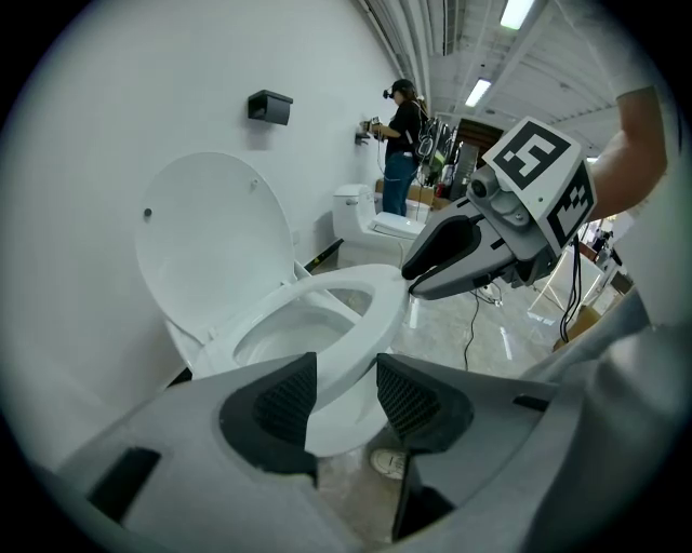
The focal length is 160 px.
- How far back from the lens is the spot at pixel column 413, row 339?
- About 0.851 m.
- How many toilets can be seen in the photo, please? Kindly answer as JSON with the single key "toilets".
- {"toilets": 2}
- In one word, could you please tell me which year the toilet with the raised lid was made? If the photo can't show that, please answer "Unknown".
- Unknown
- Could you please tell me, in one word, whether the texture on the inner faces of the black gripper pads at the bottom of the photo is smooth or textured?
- Textured
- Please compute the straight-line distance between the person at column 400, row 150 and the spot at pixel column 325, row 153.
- Close to 0.624 m.
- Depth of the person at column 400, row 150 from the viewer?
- About 1.120 m.
